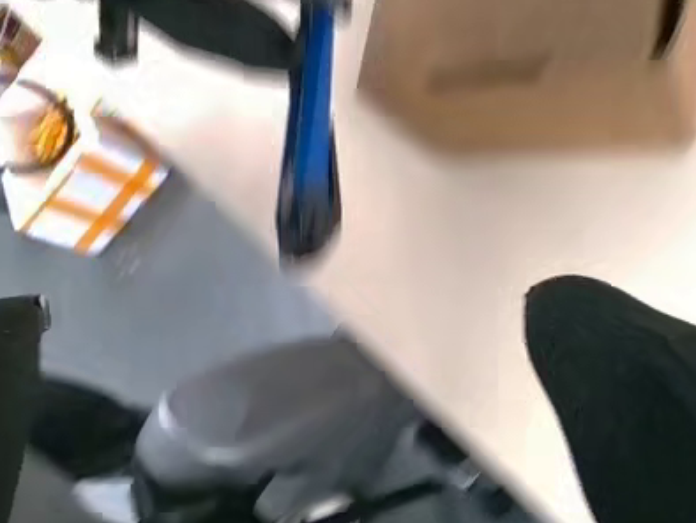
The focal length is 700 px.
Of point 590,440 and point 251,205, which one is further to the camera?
point 251,205

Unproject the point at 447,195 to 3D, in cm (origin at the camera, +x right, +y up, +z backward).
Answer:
(3.7, 2.5, -27.0)

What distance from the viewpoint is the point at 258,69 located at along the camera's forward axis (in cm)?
18.7

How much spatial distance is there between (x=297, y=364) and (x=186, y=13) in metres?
0.35

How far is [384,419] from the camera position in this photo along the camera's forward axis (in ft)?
1.75

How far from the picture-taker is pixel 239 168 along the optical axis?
0.33 m

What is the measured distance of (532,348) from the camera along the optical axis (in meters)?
0.10

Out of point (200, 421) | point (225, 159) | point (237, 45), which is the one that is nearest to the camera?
point (237, 45)

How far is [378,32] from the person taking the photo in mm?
231

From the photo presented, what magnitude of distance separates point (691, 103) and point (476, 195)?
77 mm

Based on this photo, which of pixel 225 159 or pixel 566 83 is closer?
pixel 566 83

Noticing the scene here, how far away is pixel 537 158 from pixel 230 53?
0.12 meters

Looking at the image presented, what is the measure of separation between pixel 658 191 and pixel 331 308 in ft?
0.41

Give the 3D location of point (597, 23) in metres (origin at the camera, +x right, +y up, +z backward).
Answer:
(0.065, 0.062, -0.189)

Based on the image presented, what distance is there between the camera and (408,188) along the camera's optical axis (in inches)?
10.99

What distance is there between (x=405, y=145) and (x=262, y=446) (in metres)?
0.24

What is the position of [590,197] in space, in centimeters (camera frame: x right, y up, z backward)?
(7.9, 2.1, -24.1)

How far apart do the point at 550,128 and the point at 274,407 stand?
11.71 inches

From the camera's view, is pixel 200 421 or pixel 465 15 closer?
pixel 465 15

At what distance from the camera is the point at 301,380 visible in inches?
19.37

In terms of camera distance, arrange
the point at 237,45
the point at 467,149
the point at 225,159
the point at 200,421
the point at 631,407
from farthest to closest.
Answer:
the point at 200,421
the point at 225,159
the point at 467,149
the point at 237,45
the point at 631,407

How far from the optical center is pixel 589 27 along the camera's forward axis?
0.622 feet

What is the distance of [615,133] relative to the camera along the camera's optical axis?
0.22m
